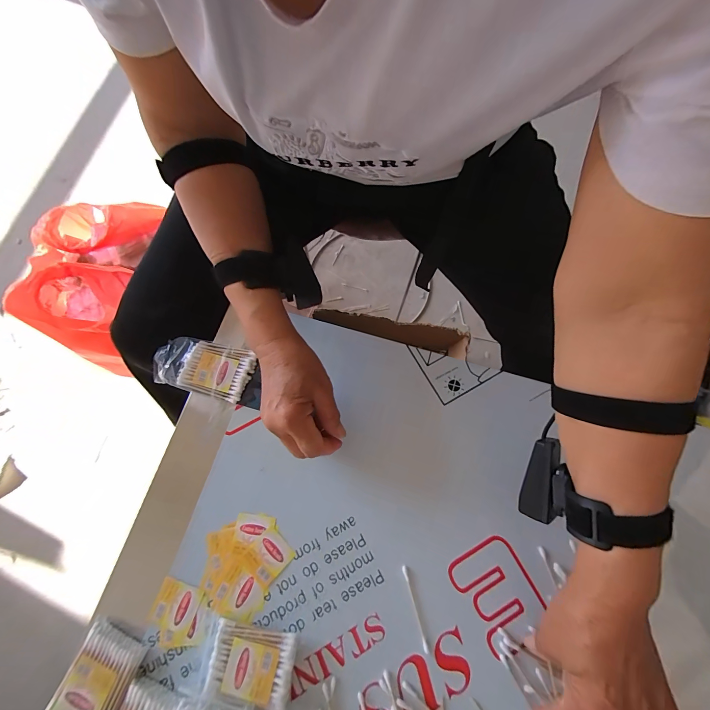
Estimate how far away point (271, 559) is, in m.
0.324
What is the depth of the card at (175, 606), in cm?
31.5
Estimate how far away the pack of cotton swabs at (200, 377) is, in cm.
38.0
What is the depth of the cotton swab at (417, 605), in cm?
31.2
